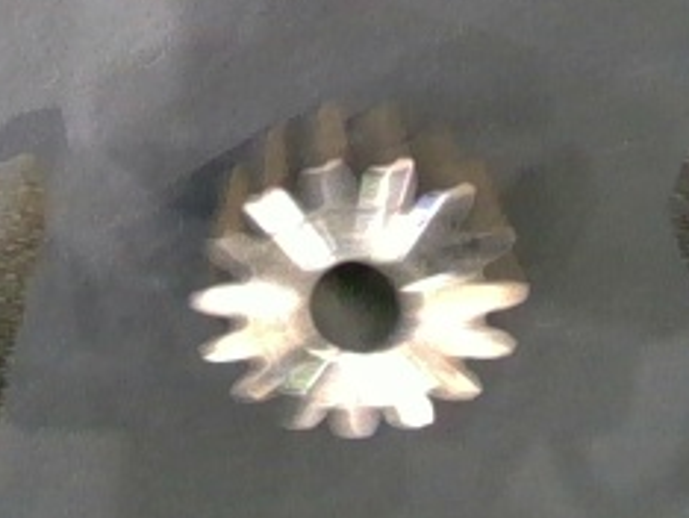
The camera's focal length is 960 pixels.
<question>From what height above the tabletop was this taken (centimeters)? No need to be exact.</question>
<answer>14cm</answer>
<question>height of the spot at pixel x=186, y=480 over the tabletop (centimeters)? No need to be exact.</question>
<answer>0cm</answer>
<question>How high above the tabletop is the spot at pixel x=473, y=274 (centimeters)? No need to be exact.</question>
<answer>3cm</answer>
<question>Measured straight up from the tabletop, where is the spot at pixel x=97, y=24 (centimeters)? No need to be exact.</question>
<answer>0cm</answer>
